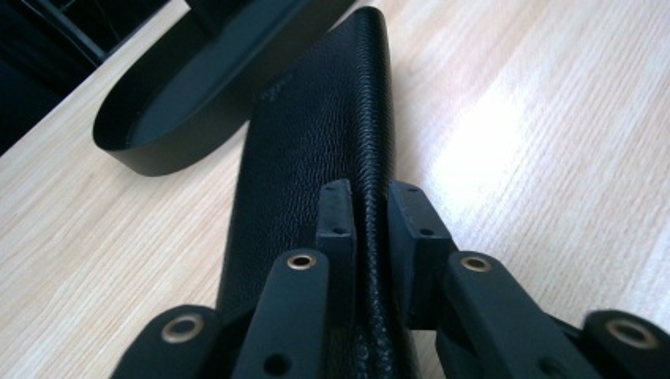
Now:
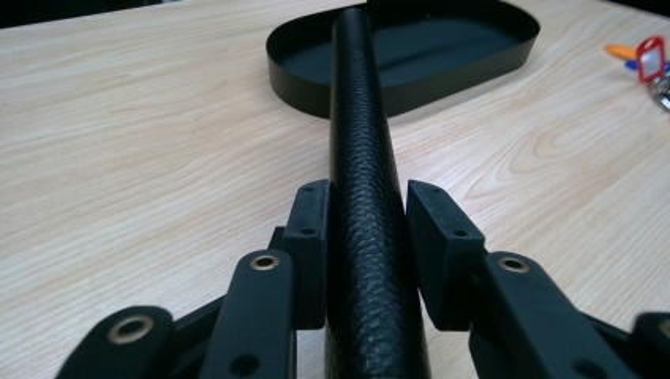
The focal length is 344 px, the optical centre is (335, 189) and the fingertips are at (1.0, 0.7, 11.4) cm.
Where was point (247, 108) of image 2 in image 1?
[105, 199]
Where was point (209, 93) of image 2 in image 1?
[77, 198]
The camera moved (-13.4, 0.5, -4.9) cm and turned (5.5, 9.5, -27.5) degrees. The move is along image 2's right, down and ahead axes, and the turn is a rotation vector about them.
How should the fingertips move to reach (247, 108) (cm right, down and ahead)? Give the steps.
Same point in image 1: (105, 199)
Lens distortion: small
Corrected for the turn = (105, 199) rotated by (-5.5, -9.5, 27.5) degrees = (33, 98)
Parallax in x = 33 − 247 = -214 px
Pixels from centre = 33 − 335 = -302 px
Depth = (focal length × move right − pixels from centre × move ahead) ÷ parallax = (344 × (-13.4) − (-302) × (-4.9)) ÷ (-214) = (-4609.6 − 1479.8) ÷ (-214) = -6089.4 ÷ (-214) = 28.5 cm
Right of the camera = (x − centre x) × depth ÷ focal length = (247 − 335) × 28.5 ÷ 344 = -7.3 cm
Down from the camera = (y − centre y) × depth ÷ focal length = (108 − 189) × 28.5 ÷ 344 = -6.7 cm
Offset = (right, down, depth) − fingertips = (-7.3, -6.7, 28.5) − (1.0, 0.7, 11.4) = (-8.3, -7.4, 17.1) cm
If I closed now, would that point be between the fingertips? no
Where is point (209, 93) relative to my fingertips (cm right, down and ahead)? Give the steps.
Same point in image 1: (77, 198)
Lens distortion: small
Corrected for the turn = (77, 198) rotated by (-5.5, -9.5, 27.5) degrees = (2, 81)
Parallax in x = 2 − 209 = -207 px
Pixels from centre = 2 − 335 = -333 px
Depth = (focal length × move right − pixels from centre × move ahead) ÷ parallax = (344 × (-13.4) − (-333) × (-4.9)) ÷ (-207) = (-4609.6 − 1631.7) ÷ (-207) = -6241.3 ÷ (-207) = 30.2 cm
Right of the camera = (x − centre x) × depth ÷ focal length = (209 − 335) × 30.2 ÷ 344 = -11.1 cm
Down from the camera = (y − centre y) × depth ÷ focal length = (93 − 189) × 30.2 ÷ 344 = -8.4 cm
Offset = (right, down, depth) − fingertips = (-11.1, -8.4, 30.2) − (1.0, 0.7, 11.4) = (-12.1, -9.1, 18.8) cm
If I closed now, would that point be between the fingertips? no
